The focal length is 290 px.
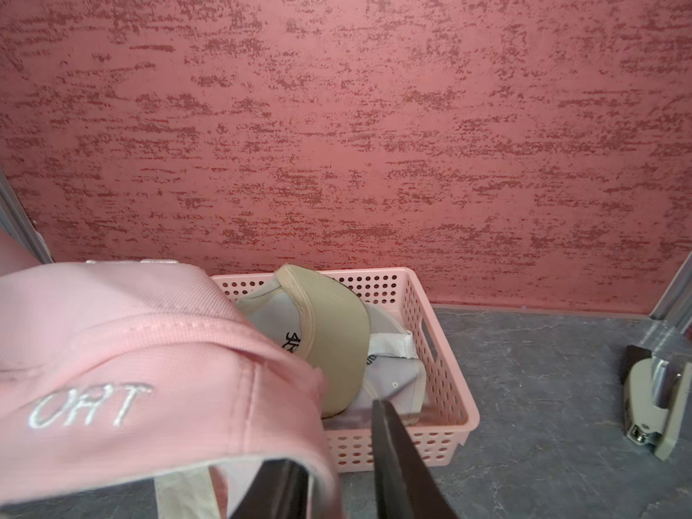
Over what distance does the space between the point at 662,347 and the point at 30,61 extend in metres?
1.034

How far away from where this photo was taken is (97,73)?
0.410 m

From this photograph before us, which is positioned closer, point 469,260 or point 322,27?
point 322,27

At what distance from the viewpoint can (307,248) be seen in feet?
1.754

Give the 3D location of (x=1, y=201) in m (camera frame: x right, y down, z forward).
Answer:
(-0.623, -0.098, 0.504)

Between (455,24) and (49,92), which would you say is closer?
(455,24)

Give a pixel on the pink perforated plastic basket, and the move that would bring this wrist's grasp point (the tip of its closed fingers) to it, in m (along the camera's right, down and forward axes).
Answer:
(445, 359), offset (0.117, 0.059, 0.248)

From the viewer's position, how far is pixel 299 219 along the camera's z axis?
507mm

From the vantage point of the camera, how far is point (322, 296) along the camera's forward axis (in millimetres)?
420

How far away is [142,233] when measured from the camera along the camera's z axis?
544 millimetres

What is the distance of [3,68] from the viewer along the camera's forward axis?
416mm

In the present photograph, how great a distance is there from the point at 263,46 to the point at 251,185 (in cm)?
18.6

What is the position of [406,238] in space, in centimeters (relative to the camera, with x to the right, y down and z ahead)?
(10.5, -3.5, 51.2)

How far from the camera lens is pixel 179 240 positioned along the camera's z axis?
546 millimetres

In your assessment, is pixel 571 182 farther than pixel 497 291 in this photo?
No

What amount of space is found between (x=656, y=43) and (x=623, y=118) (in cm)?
7.9

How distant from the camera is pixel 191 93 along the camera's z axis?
41.4 centimetres

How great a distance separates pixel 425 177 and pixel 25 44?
60.9 centimetres
